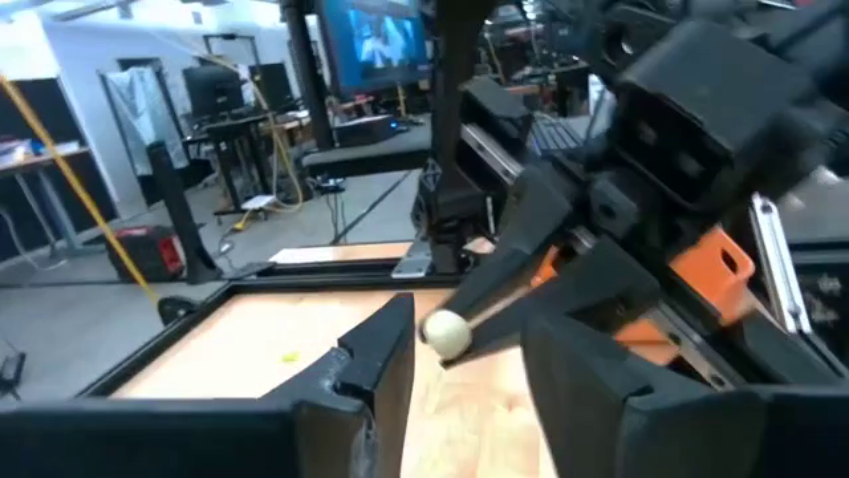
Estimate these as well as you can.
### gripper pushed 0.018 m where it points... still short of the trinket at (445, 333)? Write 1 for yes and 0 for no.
1

